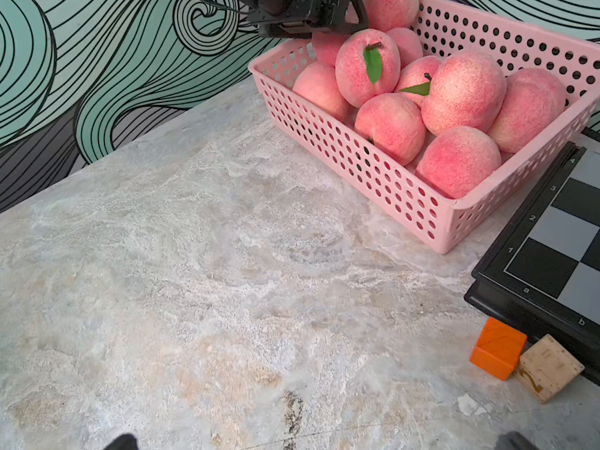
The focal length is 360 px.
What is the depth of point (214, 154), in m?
0.51
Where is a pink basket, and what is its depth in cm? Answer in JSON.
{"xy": [454, 28], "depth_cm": 45.5}
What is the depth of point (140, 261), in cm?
42.0
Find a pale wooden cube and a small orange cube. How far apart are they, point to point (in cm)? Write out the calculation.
Pale wooden cube: at (546, 370), depth ≈ 25.5 cm
Small orange cube: at (500, 343), depth ≈ 26.9 cm
Difference in the image plane ≈ 2.9 cm
Depth difference = 26.9 - 25.5 = 1.4 cm
Total distance = sqrt(difference in the image plane^2 + depth difference^2) = sqrt(2.9^2 + 1.4^2) = 3.2 cm
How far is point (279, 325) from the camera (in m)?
0.34
